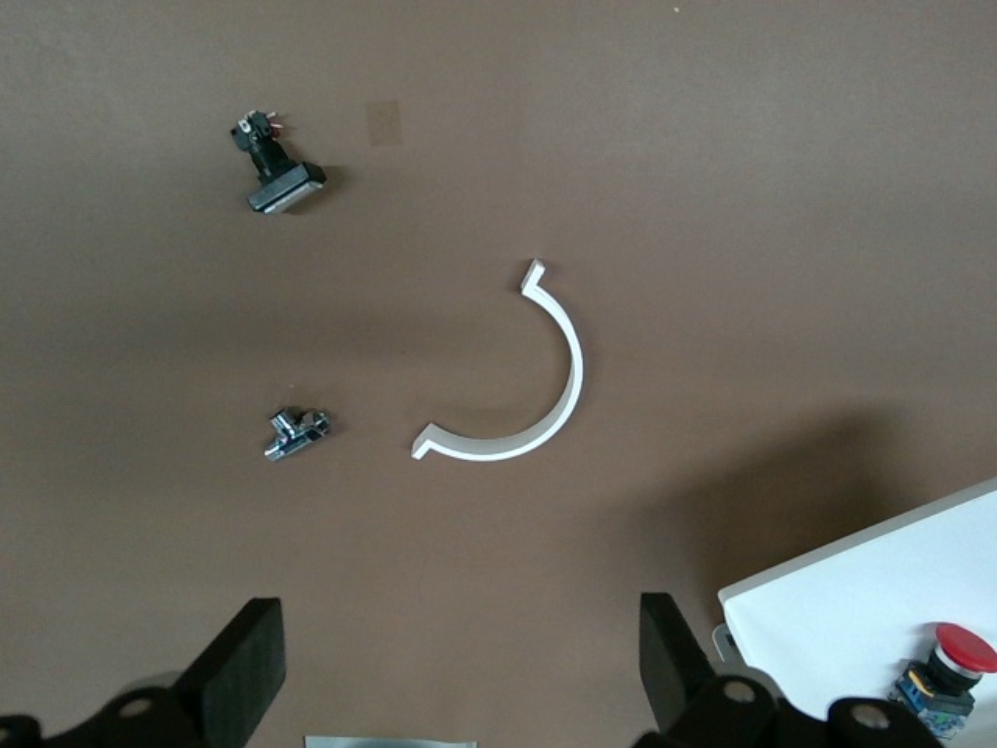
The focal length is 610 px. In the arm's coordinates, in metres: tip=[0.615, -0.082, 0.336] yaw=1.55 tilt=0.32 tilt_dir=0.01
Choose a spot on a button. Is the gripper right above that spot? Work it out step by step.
Button: at (960, 652)
Going straight down, the gripper lands at: (483, 289)
Error right in the picture ≈ 0.324 m
Error up in the picture ≈ -0.220 m
Picture right, in the arm's axes = (cos(yaw), sin(yaw)) = (cos(1.55), sin(1.55)) = (0.021, 1.000)
Picture up, in the arm's axes = (-sin(yaw), cos(yaw)) = (-1.000, 0.021)
Move = error right × picture right + error up × picture up = 0.324 × (0.021, 1.000) + (-0.220) × (-1.000, 0.021) = (0.227, 0.319) m
Goal = tip + move = (0.615, -0.082) + (0.227, 0.319) = (0.842, 0.237) m
Distance to move = √(0.227² + 0.319²) = 0.392 m
Lined up (within 0.02 m)? 0.392 ≥ 0.02, so no
